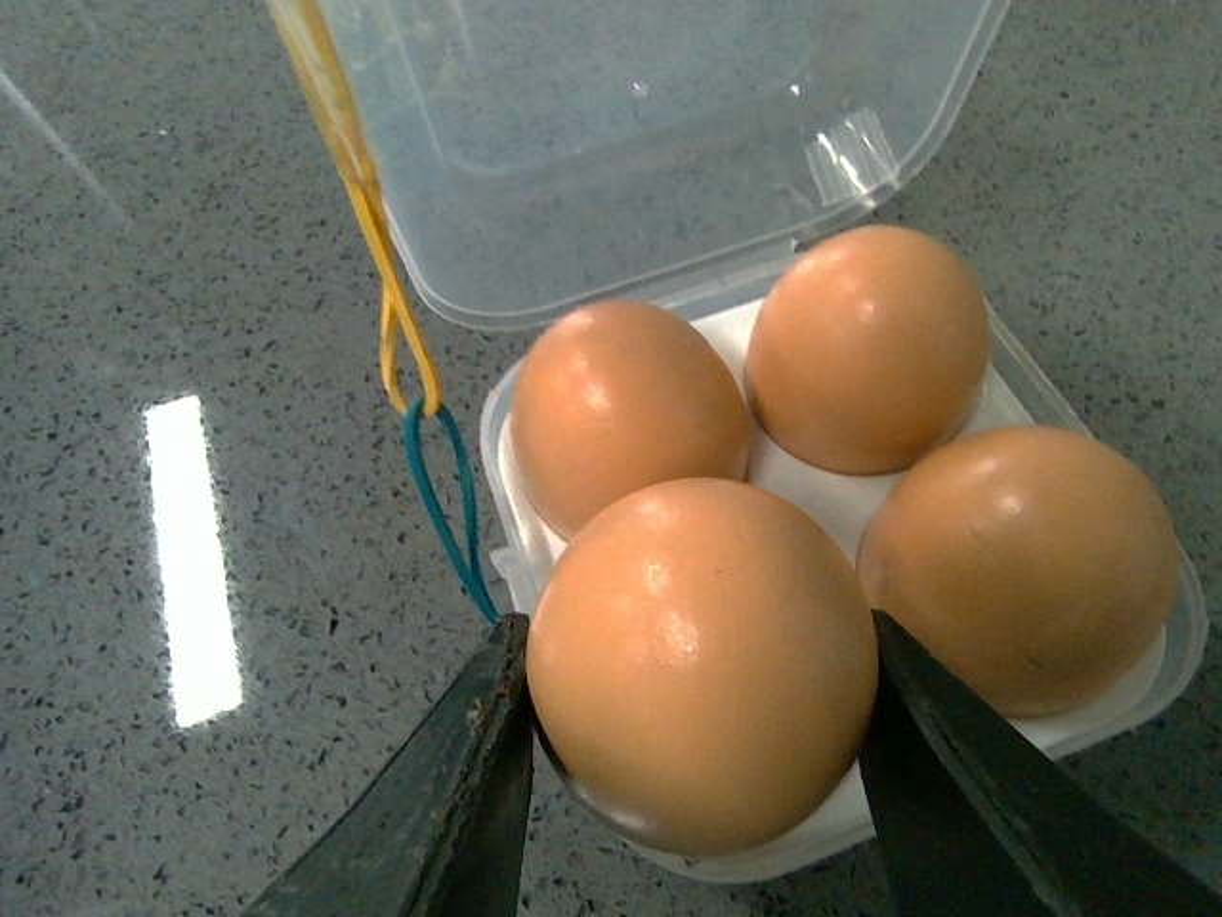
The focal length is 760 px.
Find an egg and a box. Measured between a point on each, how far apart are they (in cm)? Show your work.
Egg: at (701, 660), depth ≈ 7.5 cm
Box: at (1158, 686), depth ≈ 10.9 cm
Difference in the image plane ≈ 7.2 cm
Depth difference = 10.9 - 7.5 = 3.4 cm
Straight-line distance = √(difference in the image plane² + depth difference²) = √(7.2² + 3.4²) = 8.0 cm
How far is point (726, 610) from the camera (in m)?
0.077
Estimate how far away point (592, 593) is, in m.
0.083
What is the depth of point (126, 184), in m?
0.240
